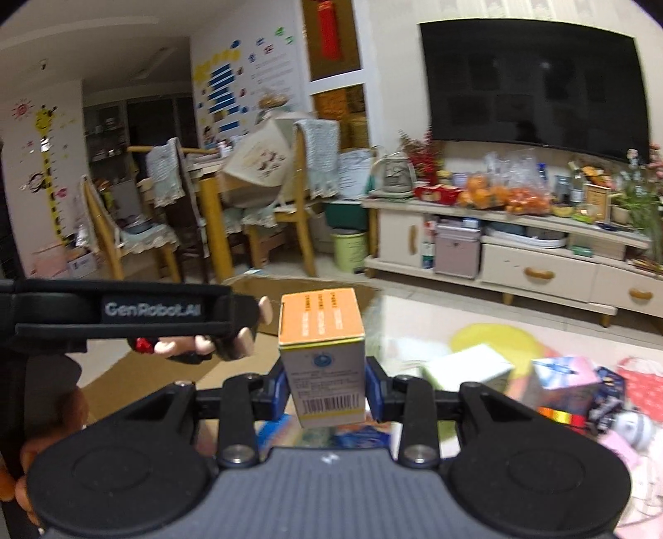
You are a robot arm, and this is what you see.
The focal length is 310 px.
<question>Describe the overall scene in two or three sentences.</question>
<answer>A black gripper holds up a small carton in a home living area. Behind it are a long white cabinet below a wall-mounted TV, and a wooden table with chairs. An open cardboard box and various colourful items lie in front of the cabinet.</answer>
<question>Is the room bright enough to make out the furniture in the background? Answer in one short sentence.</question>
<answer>Yes, the room is lit well enough to see the furniture clearly.</answer>
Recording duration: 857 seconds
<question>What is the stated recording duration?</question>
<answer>857 seconds</answer>
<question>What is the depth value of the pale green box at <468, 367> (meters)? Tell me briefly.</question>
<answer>The depth is 0.26 meters.</answer>
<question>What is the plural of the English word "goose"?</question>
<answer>Geese</answer>
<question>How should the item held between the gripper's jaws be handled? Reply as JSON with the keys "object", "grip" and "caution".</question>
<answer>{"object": "small orange and white carton", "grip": "hold gently by two opposite sides", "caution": "avoid squeezing hard enough to crush it"}</answer>
